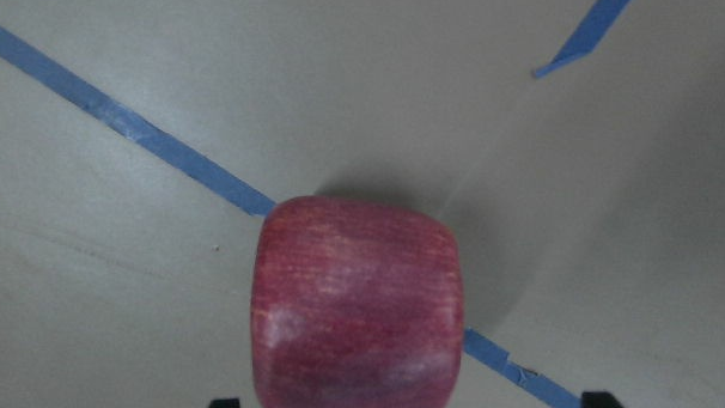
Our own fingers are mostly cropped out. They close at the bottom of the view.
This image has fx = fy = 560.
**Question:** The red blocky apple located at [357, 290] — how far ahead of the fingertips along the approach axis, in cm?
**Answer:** 0.7 cm

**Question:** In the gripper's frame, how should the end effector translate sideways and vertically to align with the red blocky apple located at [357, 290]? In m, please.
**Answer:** Left by 0.014 m / up by 0.033 m

